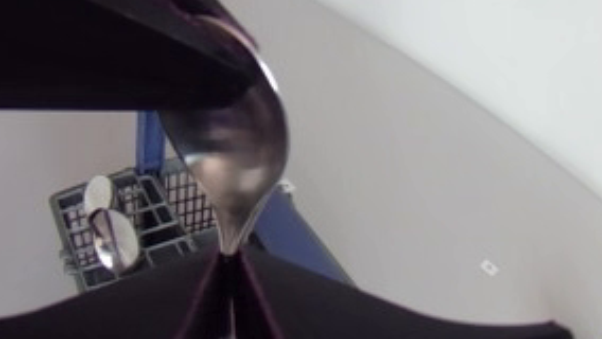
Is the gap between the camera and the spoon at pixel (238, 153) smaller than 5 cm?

no

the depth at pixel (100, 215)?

25.4 cm

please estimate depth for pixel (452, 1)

70.0 cm

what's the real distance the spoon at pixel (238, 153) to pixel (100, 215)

19.2 cm

